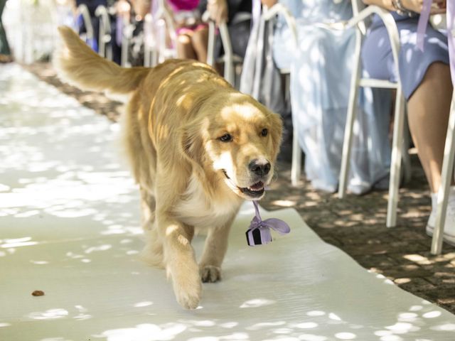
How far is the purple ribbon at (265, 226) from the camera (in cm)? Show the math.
Edges: (255, 200), (255, 245)
Real span ≈ 19.3 cm
Span in the image = 245 - 200 = 45 px
Focal length ≈ 720 px
Distance from the camera = focal length · real span / span in the image = 720 · 19.3 / 45 = 308.8 cm
